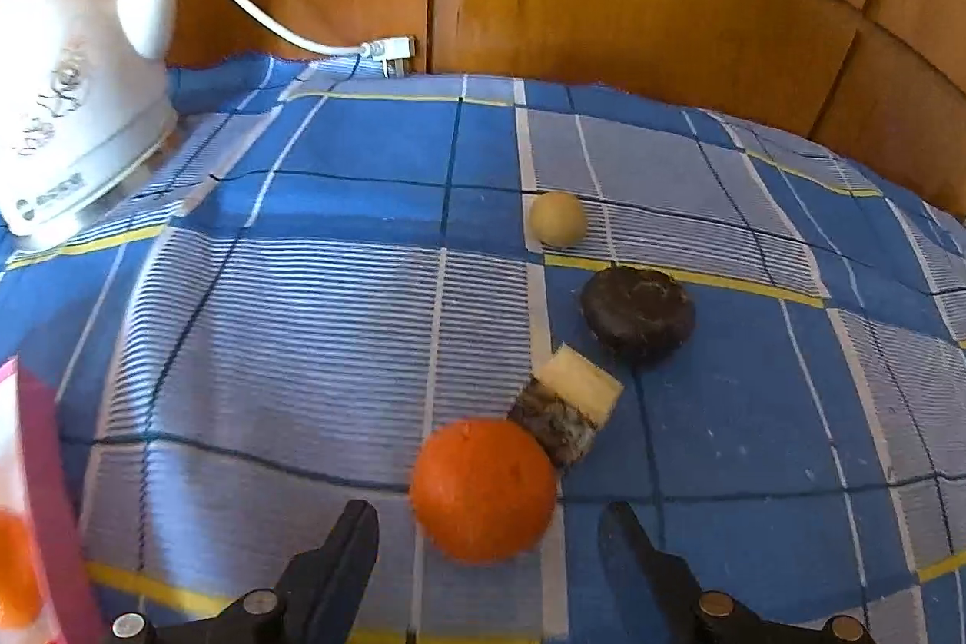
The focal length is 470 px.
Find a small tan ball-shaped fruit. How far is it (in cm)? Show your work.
Pixel: (557, 218)
Opposite edges: (526, 219), (588, 219)
Span in the image = 588 - 526 = 62 px
Actual span: about 2.8 cm
Depth = focal length * actual span / span in the image = 470 * 2.8 / 62 = 21.2 cm
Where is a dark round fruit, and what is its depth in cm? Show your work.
Pixel: (639, 314)
Opposite edges: (611, 266), (666, 358)
Span in the image = sqrt((666 - 611)^2 + (358 - 266)^2) = 107 px
Actual span: about 4.1 cm
Depth = focal length * actual span / span in the image = 470 * 4.1 / 107 = 18.0 cm
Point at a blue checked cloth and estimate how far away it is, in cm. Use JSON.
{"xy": [336, 326], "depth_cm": 16.9}
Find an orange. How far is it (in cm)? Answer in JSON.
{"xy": [483, 491], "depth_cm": 11.1}
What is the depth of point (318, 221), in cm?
19.7
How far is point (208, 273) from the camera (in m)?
0.172
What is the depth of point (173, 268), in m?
0.165
